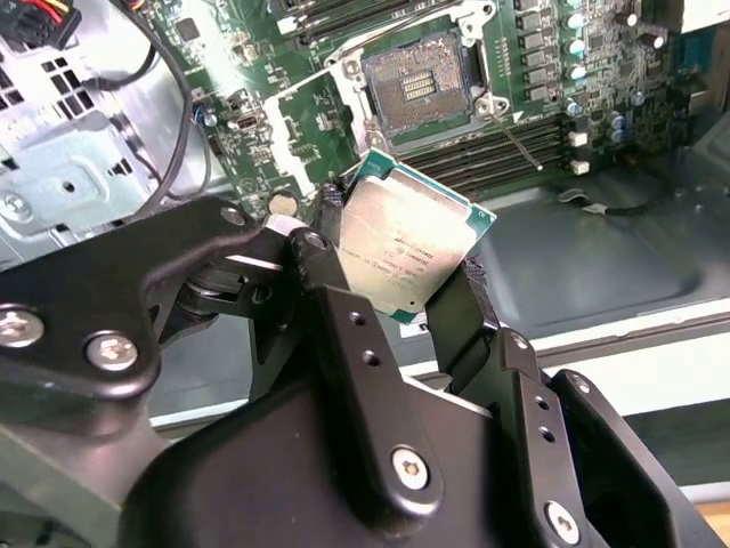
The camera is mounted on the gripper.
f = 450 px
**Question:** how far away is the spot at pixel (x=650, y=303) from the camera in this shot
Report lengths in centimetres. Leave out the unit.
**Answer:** 21.0

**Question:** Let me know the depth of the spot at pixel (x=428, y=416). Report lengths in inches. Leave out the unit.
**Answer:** 3.3

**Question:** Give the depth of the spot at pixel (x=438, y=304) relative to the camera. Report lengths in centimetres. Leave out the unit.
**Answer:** 15.2

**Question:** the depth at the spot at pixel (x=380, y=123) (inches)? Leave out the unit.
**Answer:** 11.4

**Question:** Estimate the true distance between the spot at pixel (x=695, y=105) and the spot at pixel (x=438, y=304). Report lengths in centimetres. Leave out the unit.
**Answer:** 22.4

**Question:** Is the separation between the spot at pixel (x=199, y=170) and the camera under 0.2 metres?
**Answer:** no

